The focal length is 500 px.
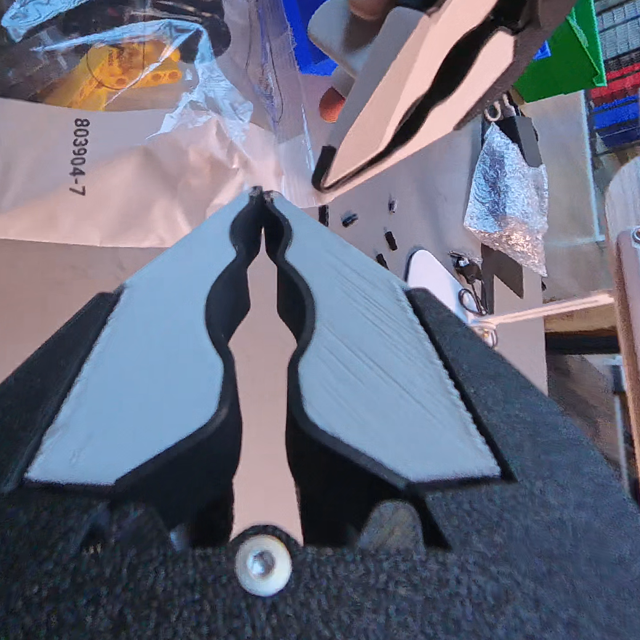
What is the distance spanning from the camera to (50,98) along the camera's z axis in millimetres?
163

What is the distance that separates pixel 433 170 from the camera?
0.49 metres

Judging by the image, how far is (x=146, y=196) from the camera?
159 millimetres

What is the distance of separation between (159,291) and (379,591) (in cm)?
6.2

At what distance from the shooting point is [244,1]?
0.24 m

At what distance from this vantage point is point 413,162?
1.509ft

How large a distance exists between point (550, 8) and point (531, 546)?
0.21 m

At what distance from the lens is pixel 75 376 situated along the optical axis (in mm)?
76

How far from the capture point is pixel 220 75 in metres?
0.20

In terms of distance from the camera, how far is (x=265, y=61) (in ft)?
0.76

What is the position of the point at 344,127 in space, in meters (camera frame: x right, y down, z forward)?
(0.008, -0.068, 0.166)

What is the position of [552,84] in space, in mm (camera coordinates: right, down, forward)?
(328, -343, 701)

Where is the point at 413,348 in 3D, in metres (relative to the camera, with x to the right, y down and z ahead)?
(0.015, 0.004, 0.087)

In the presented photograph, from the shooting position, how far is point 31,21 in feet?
0.57
